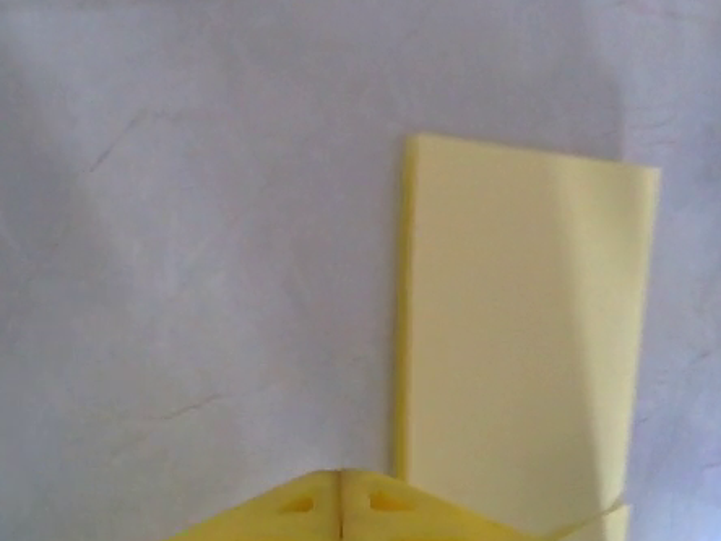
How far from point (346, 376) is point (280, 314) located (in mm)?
19

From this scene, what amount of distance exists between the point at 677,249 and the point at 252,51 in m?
0.16

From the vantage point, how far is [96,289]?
0.08 m

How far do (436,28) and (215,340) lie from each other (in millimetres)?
70

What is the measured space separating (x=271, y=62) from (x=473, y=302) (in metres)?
0.07

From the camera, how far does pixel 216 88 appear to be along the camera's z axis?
3.50 inches

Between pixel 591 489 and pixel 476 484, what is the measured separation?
55 millimetres

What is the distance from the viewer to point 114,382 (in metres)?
0.08

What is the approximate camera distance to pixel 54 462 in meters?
0.08

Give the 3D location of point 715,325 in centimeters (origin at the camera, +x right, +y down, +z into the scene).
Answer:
(12.7, 2.0, 23.1)

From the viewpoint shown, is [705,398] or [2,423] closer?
[2,423]

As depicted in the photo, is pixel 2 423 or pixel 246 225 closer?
pixel 2 423

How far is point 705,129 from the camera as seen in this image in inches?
8.23

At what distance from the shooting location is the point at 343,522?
0.07 metres

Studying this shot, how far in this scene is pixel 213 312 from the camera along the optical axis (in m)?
0.09

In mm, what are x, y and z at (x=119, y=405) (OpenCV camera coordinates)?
(-32, 18, 83)

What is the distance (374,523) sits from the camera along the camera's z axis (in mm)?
74

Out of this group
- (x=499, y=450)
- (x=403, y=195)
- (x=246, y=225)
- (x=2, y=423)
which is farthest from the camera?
(x=499, y=450)

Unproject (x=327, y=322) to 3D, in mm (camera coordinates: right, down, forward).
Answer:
(-6, 9, 107)

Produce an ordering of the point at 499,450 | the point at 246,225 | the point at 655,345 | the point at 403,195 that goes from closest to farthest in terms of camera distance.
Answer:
the point at 246,225 < the point at 403,195 < the point at 499,450 < the point at 655,345

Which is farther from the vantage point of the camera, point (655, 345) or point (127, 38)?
point (655, 345)

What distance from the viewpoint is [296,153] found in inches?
3.91

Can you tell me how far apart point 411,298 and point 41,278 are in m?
0.07
